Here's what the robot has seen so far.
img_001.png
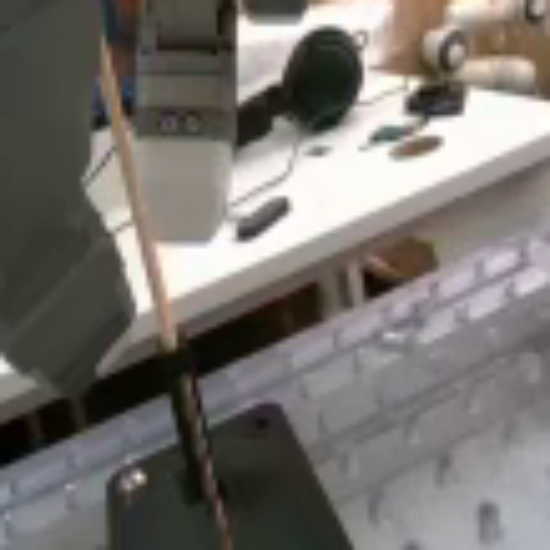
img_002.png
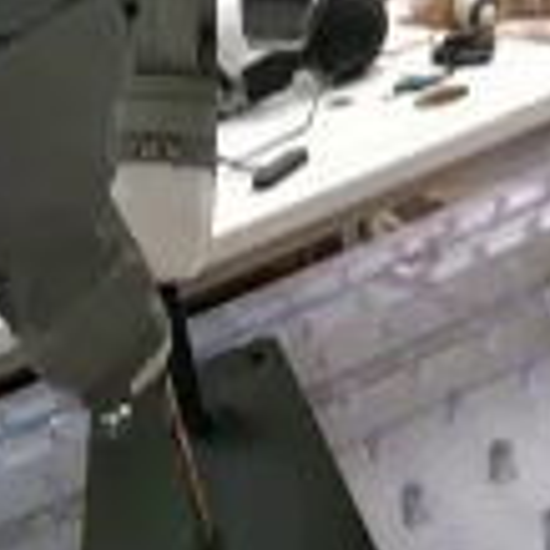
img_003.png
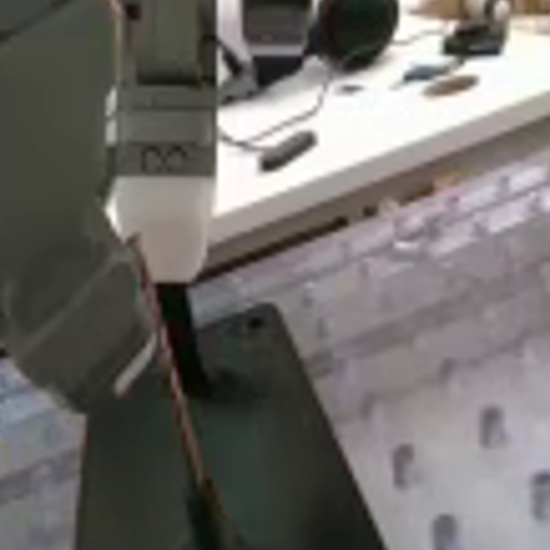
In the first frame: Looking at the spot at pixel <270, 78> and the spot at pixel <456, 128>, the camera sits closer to the spot at pixel <456, 128>.
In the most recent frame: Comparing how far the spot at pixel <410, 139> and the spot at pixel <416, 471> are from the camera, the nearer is the spot at pixel <416, 471>.
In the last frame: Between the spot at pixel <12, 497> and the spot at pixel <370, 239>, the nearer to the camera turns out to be the spot at pixel <12, 497>.
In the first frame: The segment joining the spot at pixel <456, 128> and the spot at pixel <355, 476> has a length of 57.0 cm.
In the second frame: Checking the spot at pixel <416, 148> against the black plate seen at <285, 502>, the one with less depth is the black plate seen at <285, 502>.
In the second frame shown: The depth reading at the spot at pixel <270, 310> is 28.9 cm.
